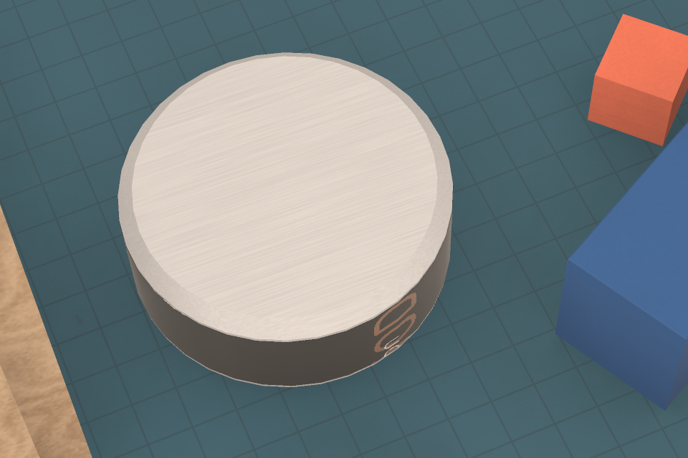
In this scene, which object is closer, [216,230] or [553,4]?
[216,230]

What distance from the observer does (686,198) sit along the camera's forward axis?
458 mm

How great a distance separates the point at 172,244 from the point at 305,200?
0.115 ft

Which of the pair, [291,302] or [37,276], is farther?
[37,276]

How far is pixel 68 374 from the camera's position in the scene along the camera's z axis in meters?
0.48

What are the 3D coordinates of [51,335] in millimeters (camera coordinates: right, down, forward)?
(-77, 28, 489)

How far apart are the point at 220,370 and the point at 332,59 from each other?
0.286 ft

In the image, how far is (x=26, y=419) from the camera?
0.42 m

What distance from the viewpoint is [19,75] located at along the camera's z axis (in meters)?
0.53

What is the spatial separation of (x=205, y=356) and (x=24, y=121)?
0.319 ft

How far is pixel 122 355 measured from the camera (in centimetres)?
48.6

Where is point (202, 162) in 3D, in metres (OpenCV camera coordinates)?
(-0.036, -0.017, 0.474)

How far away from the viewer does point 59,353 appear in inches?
19.17

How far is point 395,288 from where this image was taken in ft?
1.50

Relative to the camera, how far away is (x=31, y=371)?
15.95 inches

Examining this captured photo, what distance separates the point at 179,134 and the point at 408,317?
0.07m

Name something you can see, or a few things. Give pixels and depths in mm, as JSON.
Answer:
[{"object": "can", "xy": [287, 218], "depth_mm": 465}]

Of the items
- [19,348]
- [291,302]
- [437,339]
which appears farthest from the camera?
[437,339]
